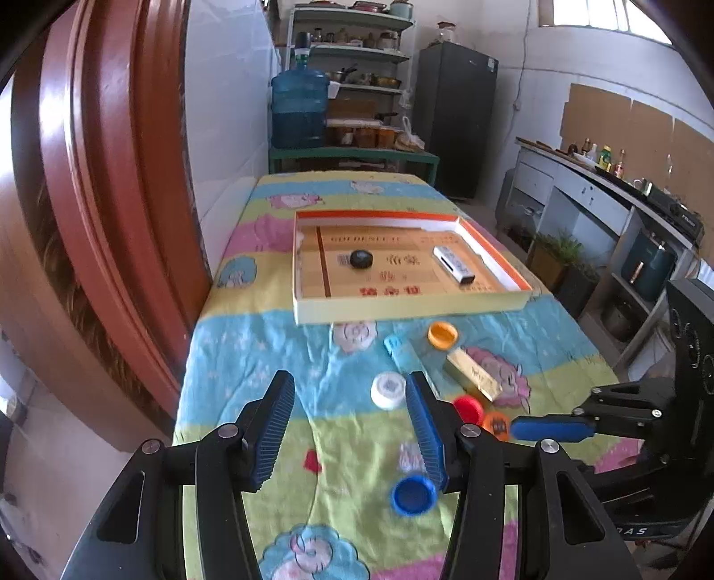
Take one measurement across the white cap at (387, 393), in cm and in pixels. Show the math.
Real size ≈ 3.3 cm
Edge pixels: (387, 410), (389, 371)
Size in the image = √((389 - 387)² + (410 - 371)²) = 39 px
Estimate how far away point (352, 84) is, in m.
1.666
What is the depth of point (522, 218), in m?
1.462
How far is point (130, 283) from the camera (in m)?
0.213
